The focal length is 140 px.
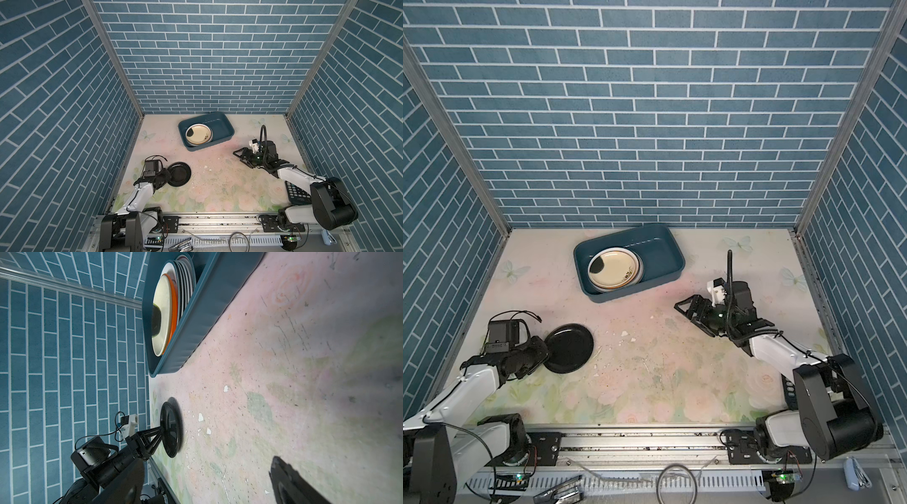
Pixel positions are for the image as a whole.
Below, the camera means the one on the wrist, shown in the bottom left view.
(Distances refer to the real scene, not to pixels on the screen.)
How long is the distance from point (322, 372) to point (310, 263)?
0.315 feet

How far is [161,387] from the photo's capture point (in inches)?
20.84

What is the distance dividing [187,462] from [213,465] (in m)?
0.117

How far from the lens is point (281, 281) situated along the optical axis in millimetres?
154

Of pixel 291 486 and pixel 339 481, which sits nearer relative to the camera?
pixel 291 486

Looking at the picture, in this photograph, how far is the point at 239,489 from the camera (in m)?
0.214

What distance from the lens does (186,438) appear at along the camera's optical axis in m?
0.363

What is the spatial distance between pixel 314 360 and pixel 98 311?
0.848 m

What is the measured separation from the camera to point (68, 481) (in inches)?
22.54

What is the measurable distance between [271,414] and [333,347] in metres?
0.085

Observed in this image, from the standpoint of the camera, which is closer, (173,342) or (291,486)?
(291,486)

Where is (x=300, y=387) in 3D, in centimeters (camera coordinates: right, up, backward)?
(9.6, -0.4, -14.2)

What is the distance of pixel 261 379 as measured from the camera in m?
0.179

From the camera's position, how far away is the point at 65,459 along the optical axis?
0.571 m

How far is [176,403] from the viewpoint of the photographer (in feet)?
1.348

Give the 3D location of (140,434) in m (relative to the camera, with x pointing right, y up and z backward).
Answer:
(-0.185, -0.137, -0.408)

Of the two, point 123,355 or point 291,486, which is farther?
point 123,355
